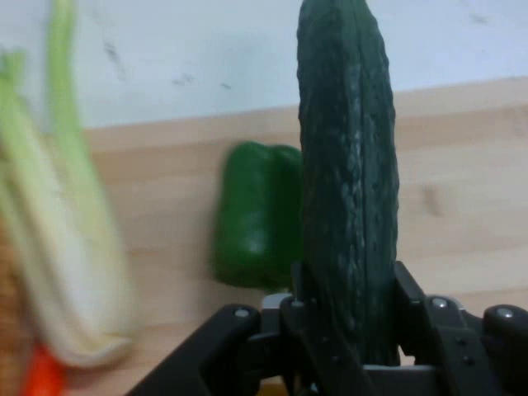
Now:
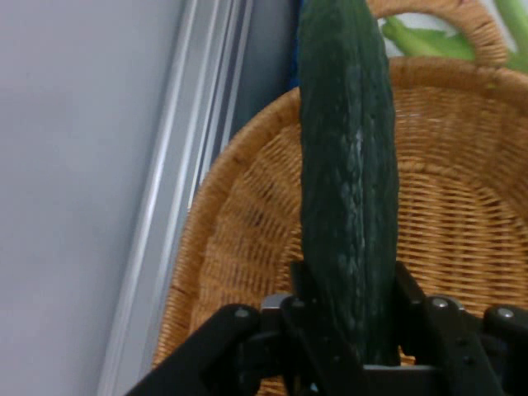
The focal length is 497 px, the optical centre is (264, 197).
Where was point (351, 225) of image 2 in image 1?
moved
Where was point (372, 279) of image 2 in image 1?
moved
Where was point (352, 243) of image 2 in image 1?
moved
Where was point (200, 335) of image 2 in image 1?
on the gripper
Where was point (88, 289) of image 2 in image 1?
out of view
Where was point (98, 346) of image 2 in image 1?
out of view
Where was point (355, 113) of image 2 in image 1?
moved
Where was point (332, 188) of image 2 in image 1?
moved
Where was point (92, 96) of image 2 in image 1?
out of view
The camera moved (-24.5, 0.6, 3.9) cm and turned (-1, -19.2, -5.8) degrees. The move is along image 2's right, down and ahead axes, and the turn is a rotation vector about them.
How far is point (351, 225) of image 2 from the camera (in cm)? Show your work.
Match in image 1: it moved, so can't triangulate
Estimated depth ≈ 14.6 cm
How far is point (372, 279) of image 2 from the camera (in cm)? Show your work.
Match in image 1: it moved, so can't triangulate
Estimated depth ≈ 14.6 cm
